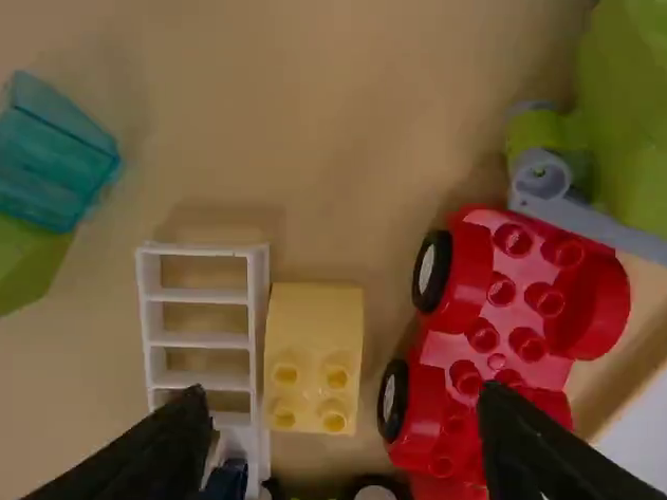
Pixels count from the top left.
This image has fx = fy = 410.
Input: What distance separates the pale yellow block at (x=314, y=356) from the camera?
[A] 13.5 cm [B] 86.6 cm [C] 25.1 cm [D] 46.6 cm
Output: A
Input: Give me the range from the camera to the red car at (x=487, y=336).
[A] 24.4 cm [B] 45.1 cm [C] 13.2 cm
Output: C
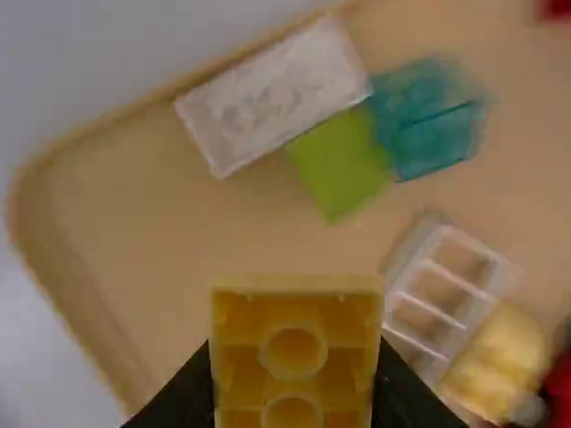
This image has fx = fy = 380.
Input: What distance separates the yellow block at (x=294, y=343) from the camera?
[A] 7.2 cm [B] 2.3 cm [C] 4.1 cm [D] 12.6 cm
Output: A
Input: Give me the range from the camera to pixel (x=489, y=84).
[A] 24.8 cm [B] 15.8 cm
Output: B
